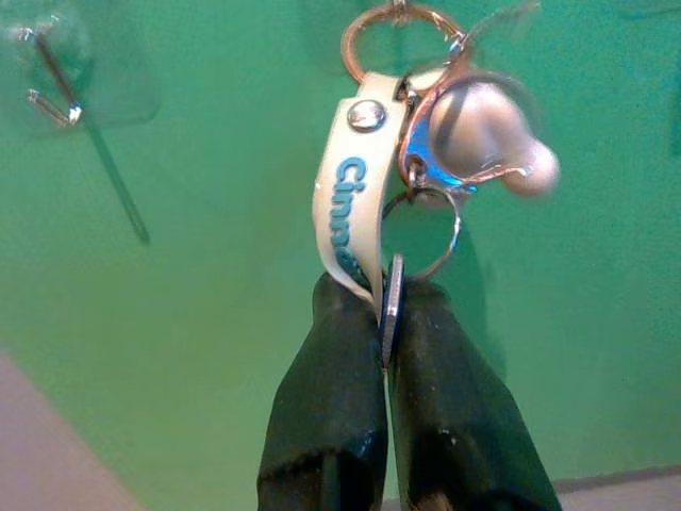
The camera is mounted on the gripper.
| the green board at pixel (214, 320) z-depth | 22.1 cm |
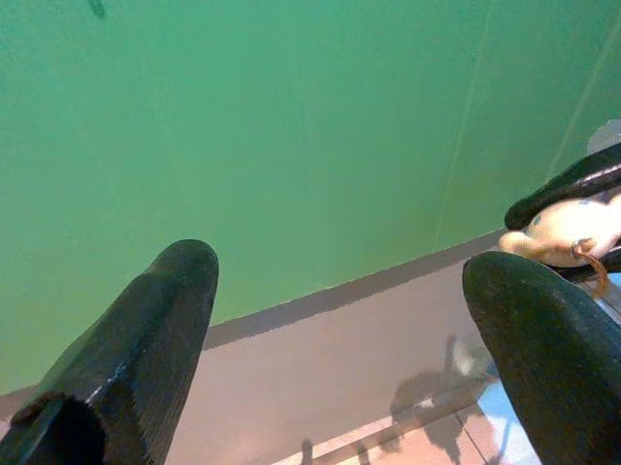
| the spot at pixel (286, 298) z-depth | 38.7 cm |
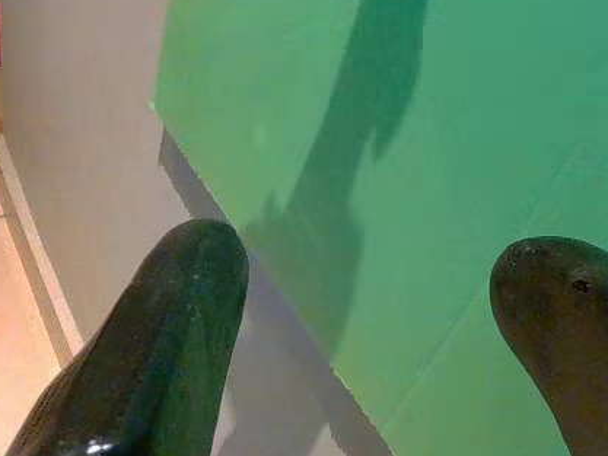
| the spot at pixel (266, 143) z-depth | 33.0 cm |
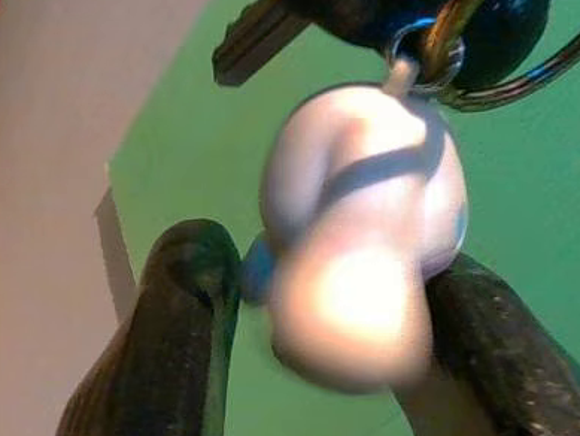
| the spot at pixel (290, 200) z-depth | 7.4 cm |
